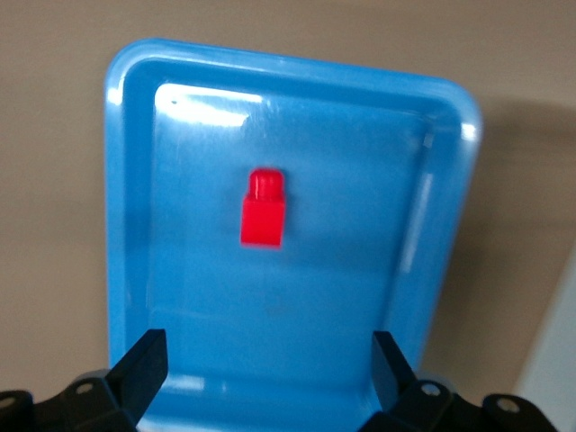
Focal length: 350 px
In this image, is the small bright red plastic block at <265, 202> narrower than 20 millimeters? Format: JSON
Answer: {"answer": false}
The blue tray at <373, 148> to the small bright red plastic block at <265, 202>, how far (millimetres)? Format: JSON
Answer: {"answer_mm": 97}
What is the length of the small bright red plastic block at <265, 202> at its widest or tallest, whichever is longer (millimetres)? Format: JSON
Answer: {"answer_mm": 60}
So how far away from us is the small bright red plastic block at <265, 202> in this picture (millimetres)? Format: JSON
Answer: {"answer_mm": 255}
